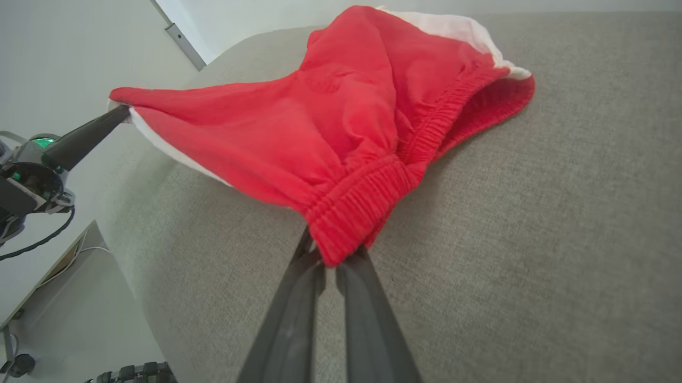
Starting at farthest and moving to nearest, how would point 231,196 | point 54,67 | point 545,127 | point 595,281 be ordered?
point 54,67 → point 231,196 → point 545,127 → point 595,281

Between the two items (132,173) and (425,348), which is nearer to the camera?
(425,348)

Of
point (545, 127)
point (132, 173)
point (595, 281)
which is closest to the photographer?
point (595, 281)

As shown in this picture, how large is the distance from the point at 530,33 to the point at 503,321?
216 millimetres

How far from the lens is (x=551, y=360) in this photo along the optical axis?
108 millimetres

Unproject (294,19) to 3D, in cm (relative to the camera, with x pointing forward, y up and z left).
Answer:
(63.0, 42.2, 11.1)

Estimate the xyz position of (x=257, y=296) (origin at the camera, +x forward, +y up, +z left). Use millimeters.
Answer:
(182, -73, 57)

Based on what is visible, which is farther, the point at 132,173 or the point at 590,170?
the point at 132,173

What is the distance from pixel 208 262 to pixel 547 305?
0.747ft

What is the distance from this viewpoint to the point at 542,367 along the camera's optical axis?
10.8cm

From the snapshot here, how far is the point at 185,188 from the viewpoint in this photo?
27.2 centimetres

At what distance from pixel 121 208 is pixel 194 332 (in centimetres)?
23.1

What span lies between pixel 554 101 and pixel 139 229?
38.9 centimetres

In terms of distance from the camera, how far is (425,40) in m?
0.208

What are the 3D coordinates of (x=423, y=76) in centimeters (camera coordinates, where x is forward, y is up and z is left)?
(18.0, 8.0, -5.8)

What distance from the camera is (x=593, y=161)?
135mm

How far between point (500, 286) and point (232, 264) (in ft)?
0.594

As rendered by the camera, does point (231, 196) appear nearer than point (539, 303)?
No

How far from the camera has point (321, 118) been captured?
0.177 m

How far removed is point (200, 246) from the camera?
22.8cm

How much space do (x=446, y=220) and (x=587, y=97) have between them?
4.65 inches

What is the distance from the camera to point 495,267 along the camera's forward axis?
132 millimetres

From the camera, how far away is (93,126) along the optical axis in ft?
0.774
